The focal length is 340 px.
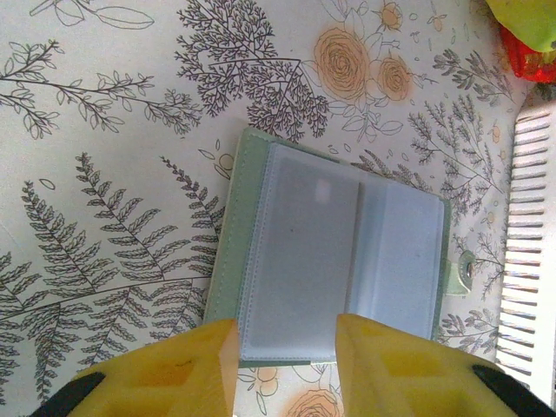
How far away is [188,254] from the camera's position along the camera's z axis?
0.142 metres

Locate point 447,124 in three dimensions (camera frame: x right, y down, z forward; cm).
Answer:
(11.7, -5.9, 23.6)

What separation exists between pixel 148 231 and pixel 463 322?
22.6 cm

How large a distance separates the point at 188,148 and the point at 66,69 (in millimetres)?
51

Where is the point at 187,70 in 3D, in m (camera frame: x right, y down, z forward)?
(-0.040, -0.059, 0.143)

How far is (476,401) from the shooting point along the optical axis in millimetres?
54

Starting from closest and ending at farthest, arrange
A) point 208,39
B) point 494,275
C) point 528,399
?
point 528,399
point 208,39
point 494,275

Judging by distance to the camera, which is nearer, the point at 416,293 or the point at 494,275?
the point at 416,293

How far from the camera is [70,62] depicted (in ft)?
0.399

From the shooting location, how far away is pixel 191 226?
143mm

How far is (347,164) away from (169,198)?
0.098 metres

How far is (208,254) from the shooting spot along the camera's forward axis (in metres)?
0.147

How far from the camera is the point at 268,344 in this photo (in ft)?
0.491

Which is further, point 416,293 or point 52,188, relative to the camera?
point 416,293

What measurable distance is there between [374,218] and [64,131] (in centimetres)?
14.6

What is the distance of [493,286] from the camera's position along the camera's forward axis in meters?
0.263

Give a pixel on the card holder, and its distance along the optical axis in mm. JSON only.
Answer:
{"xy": [329, 252], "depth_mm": 168}

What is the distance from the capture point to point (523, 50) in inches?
10.08
